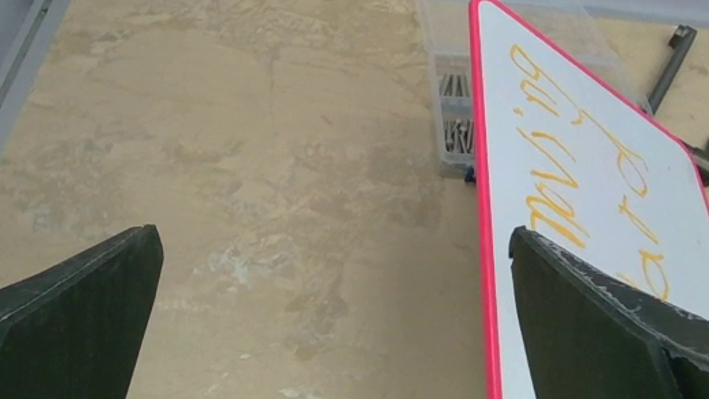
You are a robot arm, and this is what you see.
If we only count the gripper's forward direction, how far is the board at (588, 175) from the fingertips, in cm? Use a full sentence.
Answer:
The along-axis distance from the fingertips to the board at (588, 175) works out to 16.9 cm.
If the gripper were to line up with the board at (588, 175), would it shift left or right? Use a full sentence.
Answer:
In the photo, the board at (588, 175) is found to the right of the gripper.
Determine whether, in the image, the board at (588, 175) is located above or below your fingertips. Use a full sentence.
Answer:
In the image, the board at (588, 175) is above the fingertips.
